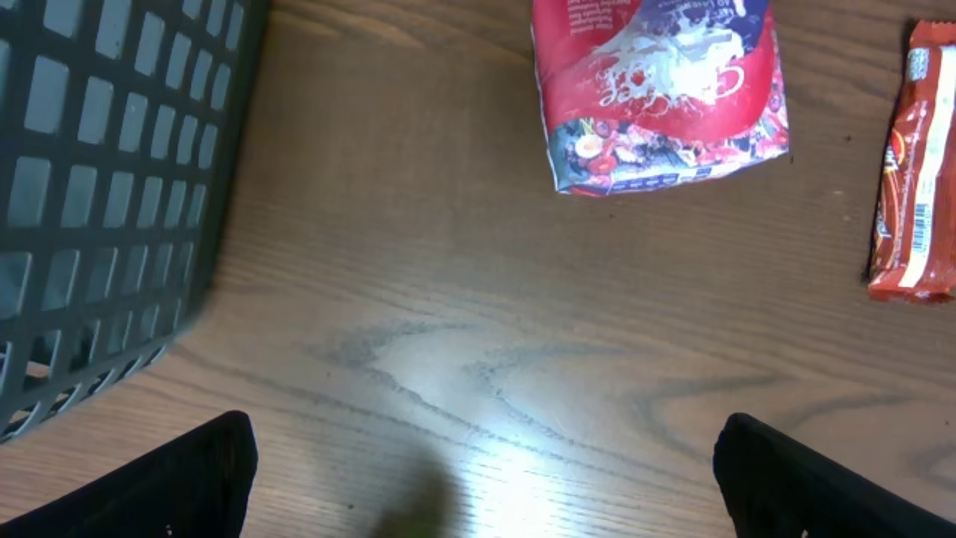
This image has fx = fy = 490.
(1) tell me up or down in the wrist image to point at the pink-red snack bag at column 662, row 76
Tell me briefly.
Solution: Camera frame says up.
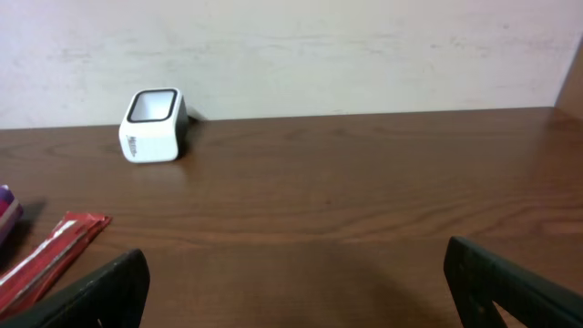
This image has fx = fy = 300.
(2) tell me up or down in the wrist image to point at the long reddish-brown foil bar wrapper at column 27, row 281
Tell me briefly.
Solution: Camera frame says down.
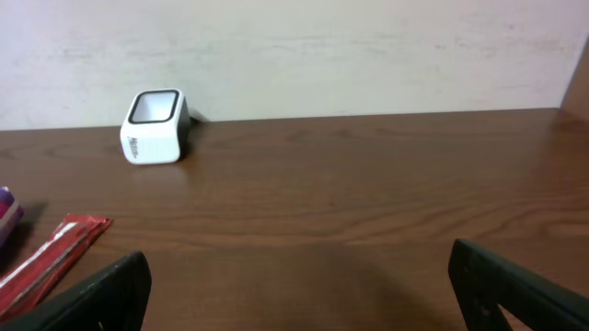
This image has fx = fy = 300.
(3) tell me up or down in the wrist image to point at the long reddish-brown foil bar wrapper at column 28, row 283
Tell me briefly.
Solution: Camera frame says down.
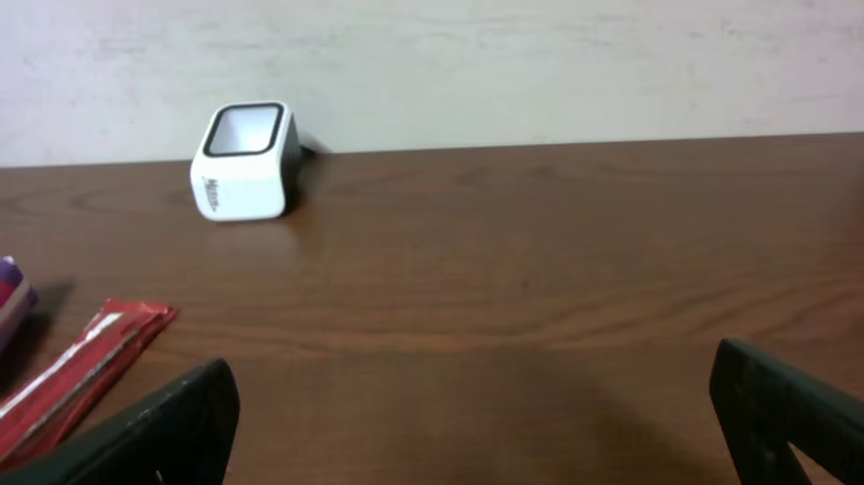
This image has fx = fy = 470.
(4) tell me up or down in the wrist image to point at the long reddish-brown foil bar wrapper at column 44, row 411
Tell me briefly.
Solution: Camera frame says down.
